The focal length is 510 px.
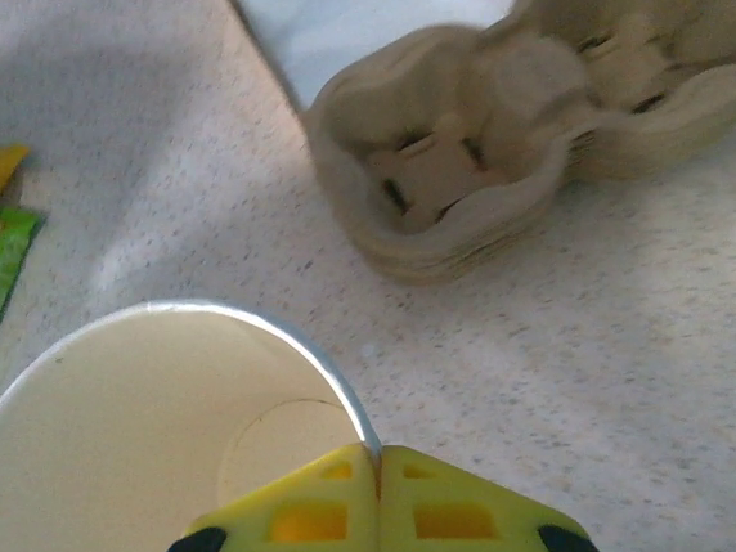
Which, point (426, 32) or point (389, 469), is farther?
point (426, 32)

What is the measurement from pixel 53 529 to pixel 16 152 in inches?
13.06

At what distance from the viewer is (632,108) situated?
251mm

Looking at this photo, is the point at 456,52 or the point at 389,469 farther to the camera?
the point at 456,52

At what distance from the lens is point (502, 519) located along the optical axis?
0.210 feet

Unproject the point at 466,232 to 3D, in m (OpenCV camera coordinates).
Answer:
(0.040, -0.018, 0.206)

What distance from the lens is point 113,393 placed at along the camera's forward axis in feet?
0.392

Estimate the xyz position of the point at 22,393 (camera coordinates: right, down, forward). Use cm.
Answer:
(-7.0, 2.4, 10.2)

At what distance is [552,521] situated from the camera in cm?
6.3

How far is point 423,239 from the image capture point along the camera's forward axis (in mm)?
208

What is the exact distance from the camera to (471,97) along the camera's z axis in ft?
0.821

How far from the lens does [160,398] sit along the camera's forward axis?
131 millimetres

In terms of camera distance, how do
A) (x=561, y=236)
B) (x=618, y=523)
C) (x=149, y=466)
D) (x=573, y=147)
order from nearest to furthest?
(x=149, y=466) → (x=573, y=147) → (x=618, y=523) → (x=561, y=236)

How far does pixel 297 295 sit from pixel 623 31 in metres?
0.228

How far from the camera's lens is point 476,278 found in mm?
286

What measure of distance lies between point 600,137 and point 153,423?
201 mm

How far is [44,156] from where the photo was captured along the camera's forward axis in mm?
371

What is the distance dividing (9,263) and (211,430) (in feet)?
0.883

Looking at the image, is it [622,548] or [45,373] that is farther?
[622,548]

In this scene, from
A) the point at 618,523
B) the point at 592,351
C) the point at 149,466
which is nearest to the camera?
the point at 149,466

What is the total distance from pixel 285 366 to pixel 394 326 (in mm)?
152

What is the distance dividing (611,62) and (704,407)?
0.182 m

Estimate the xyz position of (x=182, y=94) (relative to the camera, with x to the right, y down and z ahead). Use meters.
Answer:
(-0.135, -0.131, 0.367)
